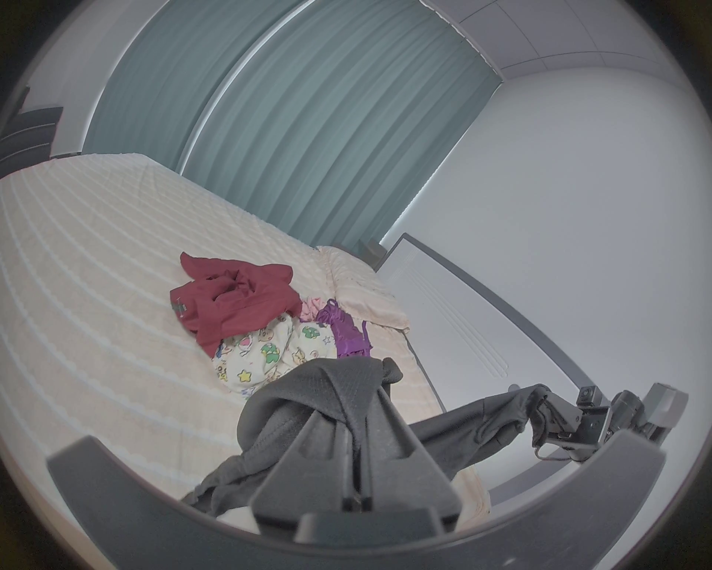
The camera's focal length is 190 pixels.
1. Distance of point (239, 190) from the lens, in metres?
1.264
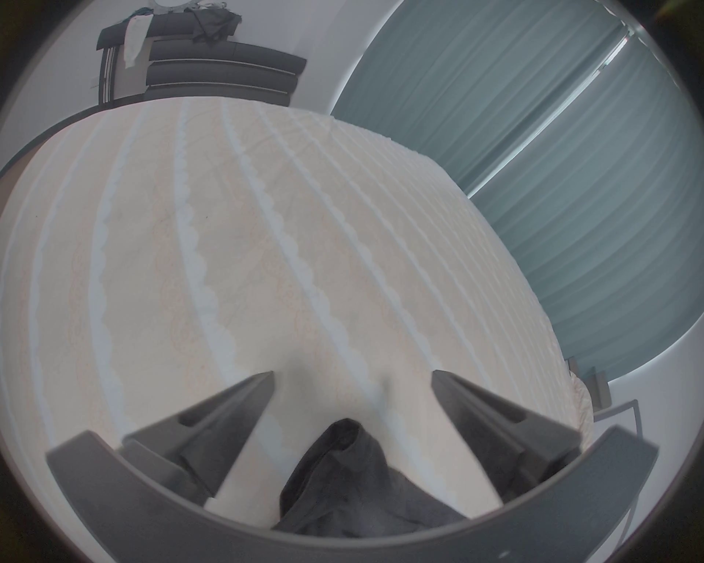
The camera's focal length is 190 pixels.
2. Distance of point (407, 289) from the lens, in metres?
0.209
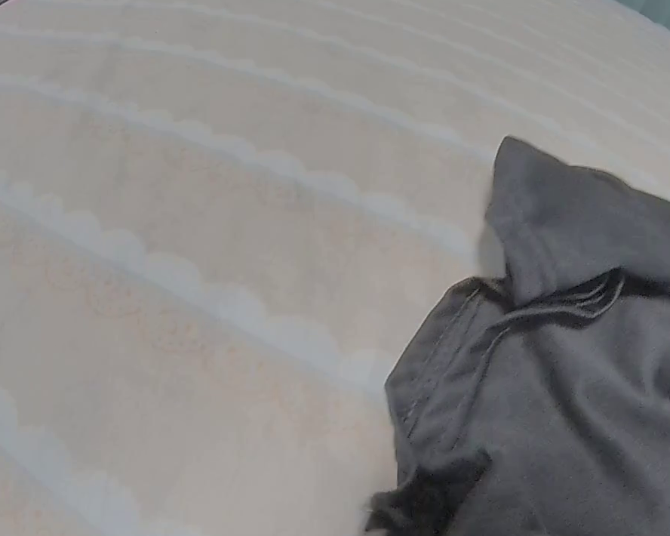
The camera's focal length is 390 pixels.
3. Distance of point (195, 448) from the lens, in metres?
0.110
